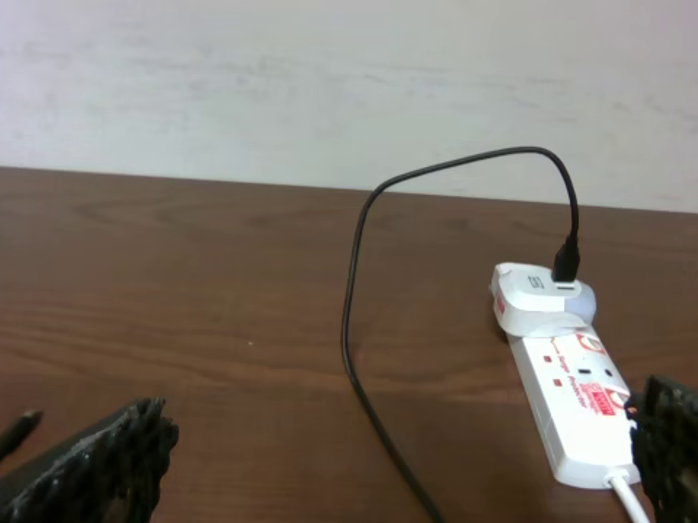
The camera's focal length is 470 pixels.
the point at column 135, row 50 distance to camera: 547 millimeters
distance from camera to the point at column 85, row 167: 627 millimeters
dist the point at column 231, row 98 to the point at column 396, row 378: 400 millimeters
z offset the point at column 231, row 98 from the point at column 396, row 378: 236 millimeters
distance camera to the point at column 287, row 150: 592 millimeters
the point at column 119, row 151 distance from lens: 611 millimeters
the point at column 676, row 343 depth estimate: 363 millimeters
